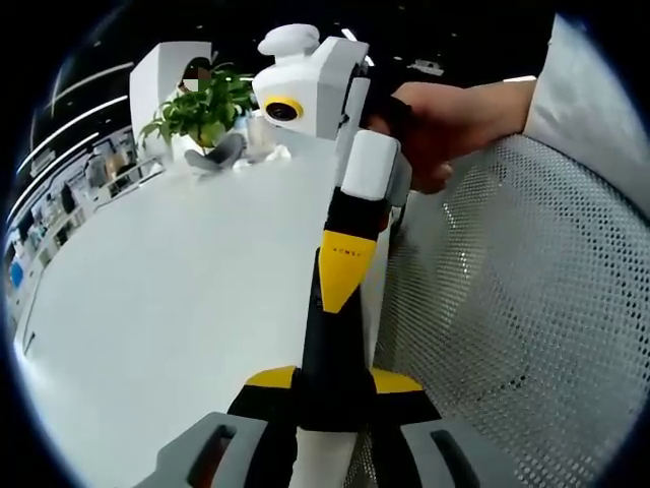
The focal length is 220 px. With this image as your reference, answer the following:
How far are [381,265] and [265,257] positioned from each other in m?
0.12

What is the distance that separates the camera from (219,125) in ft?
1.45

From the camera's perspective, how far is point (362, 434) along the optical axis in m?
0.09

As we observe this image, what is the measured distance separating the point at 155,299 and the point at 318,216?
0.723ft

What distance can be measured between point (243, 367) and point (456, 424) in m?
0.13

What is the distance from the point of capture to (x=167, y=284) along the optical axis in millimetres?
178

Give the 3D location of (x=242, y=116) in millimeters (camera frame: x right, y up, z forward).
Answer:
(-276, 427, 480)

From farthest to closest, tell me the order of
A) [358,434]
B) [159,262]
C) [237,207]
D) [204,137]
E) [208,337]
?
[204,137]
[237,207]
[159,262]
[208,337]
[358,434]

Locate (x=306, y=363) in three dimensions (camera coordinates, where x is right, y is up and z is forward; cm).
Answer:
(-1.6, -5.5, 10.7)

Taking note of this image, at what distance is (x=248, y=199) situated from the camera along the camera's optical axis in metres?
0.32

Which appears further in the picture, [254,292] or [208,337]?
[254,292]

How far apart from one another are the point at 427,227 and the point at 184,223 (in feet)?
1.12

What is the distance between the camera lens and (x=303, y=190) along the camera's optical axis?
1.109 ft

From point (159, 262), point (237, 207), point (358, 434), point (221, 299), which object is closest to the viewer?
point (358, 434)

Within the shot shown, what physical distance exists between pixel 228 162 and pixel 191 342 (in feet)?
1.70

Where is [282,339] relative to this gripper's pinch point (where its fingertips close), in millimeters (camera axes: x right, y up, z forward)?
(-36, -5, 19)

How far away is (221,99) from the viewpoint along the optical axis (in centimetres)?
40.5

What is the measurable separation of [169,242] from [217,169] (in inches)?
12.64

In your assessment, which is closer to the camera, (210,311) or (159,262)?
(210,311)

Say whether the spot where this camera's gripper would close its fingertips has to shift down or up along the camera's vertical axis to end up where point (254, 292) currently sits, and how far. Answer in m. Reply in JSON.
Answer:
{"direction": "up", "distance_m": 0.024}

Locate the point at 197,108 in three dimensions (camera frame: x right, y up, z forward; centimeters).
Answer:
(-36.9, 40.8, 36.9)

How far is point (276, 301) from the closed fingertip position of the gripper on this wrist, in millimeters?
67

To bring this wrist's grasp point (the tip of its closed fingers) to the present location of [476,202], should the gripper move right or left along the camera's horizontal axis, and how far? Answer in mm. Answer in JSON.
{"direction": "right", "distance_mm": 118}

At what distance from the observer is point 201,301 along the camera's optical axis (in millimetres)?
164

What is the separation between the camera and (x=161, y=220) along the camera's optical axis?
28.9cm

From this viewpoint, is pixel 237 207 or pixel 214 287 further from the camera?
pixel 237 207

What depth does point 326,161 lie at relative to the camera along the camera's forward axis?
481 millimetres
